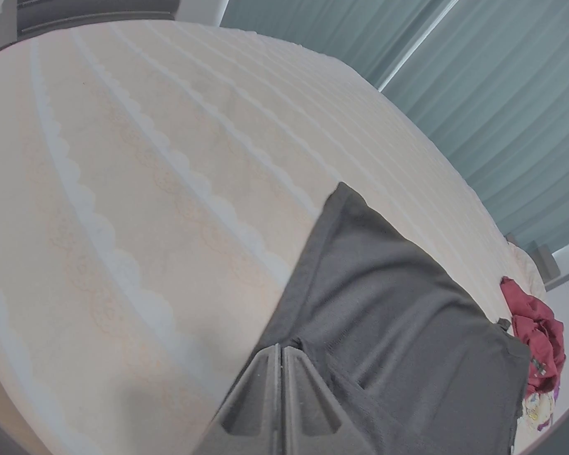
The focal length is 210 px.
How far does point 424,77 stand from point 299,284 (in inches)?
65.26

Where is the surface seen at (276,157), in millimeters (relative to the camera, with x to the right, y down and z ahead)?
(-9, -73, 219)

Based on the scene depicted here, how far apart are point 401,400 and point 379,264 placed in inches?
4.70

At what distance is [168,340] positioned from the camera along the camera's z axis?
3.66 inches

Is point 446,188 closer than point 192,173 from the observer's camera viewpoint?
No

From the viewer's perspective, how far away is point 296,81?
41.4 cm

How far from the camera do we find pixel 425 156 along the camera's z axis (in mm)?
647

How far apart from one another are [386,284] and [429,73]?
5.272 feet

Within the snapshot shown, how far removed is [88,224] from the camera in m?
0.100

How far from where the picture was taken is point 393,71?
1.181 m

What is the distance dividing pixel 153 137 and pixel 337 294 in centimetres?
19.7

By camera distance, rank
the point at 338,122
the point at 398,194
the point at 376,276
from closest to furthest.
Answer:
1. the point at 376,276
2. the point at 398,194
3. the point at 338,122

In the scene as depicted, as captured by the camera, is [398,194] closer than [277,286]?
No

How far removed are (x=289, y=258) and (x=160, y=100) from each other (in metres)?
0.206

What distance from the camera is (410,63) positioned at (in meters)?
1.091

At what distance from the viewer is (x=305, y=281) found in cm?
14.8

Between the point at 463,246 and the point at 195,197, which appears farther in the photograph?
the point at 463,246

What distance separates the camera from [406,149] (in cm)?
53.6

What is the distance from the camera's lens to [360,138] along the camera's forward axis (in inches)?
15.15

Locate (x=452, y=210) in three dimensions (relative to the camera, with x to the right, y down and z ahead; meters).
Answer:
(0.439, -0.050, 0.480)

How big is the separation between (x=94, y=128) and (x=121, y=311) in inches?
6.02

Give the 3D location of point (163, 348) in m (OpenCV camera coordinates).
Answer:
(-0.061, 0.060, 0.090)

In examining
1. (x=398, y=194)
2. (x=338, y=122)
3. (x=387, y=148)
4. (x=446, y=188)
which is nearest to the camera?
(x=398, y=194)
